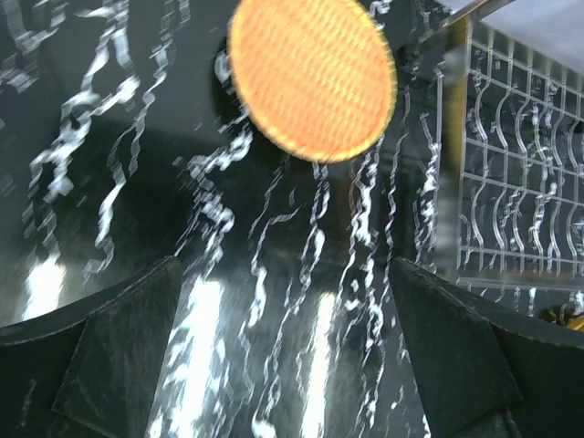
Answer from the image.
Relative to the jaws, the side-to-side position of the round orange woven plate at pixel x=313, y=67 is 20 millimetres right.
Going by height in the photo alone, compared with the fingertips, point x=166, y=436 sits lower.
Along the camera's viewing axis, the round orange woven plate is 354 millimetres out.
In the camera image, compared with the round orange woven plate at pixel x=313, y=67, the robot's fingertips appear lower.
